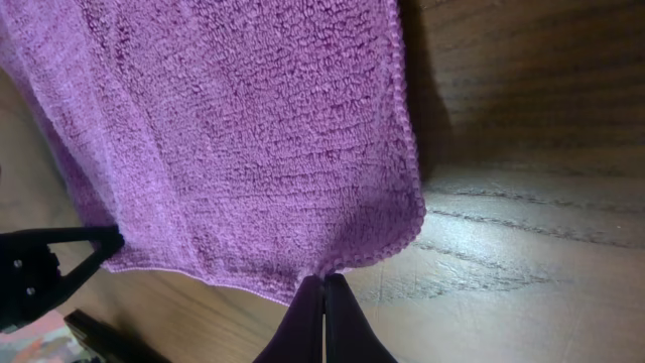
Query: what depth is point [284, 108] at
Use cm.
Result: 12.2
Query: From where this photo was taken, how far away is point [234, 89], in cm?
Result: 13.2
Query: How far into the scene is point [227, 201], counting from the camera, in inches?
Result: 6.4
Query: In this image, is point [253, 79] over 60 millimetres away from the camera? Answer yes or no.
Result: yes
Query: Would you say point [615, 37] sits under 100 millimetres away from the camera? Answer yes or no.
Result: yes
